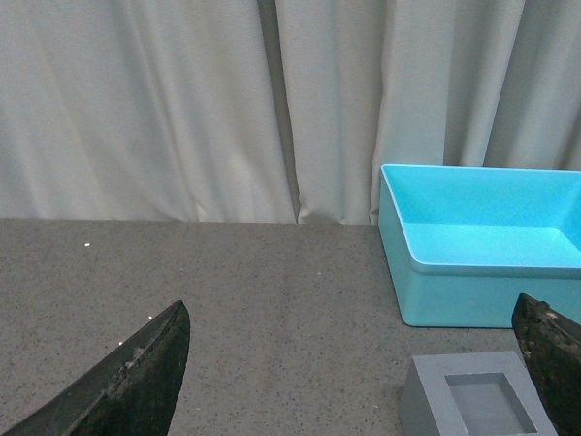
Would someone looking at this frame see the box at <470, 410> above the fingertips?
no

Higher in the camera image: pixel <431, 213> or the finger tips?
pixel <431, 213>

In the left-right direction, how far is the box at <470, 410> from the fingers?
right by 11.4 cm

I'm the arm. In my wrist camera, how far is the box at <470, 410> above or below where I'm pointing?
down by 19.6 cm

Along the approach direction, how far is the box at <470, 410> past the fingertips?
11.2 cm

